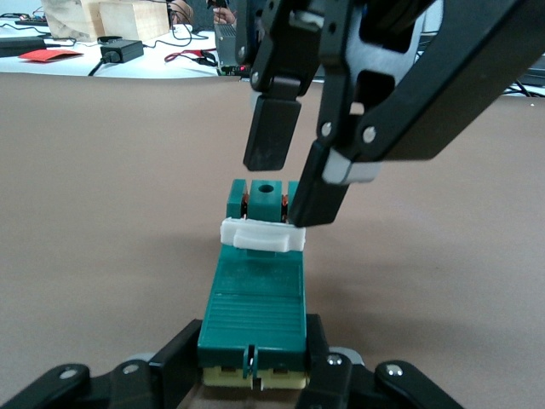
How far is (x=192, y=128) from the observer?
0.374 meters

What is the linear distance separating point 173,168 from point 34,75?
0.444 m

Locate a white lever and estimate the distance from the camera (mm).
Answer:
(262, 236), 141 mm

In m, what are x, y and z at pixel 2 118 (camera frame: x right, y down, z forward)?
(-0.315, -0.103, 0.379)

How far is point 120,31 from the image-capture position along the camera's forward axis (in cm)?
86.2

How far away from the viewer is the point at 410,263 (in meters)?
0.204

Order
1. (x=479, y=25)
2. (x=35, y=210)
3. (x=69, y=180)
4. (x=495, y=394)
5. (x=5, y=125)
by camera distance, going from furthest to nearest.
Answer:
1. (x=5, y=125)
2. (x=69, y=180)
3. (x=35, y=210)
4. (x=495, y=394)
5. (x=479, y=25)

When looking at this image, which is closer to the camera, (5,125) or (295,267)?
(295,267)

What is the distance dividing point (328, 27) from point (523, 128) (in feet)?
1.411

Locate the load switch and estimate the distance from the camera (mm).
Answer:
(256, 298), 140 mm

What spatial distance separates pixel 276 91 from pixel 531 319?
17.7 centimetres

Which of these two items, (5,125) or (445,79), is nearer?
(445,79)

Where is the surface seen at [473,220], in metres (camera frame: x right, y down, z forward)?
(0.148, 0.009, 0.245)

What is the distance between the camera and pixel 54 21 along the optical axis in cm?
83.5

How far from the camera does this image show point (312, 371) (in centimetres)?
10.9

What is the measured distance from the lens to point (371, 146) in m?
0.107

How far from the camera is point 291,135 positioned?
0.179m

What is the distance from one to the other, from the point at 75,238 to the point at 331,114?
0.186 metres

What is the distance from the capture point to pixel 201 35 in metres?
0.992
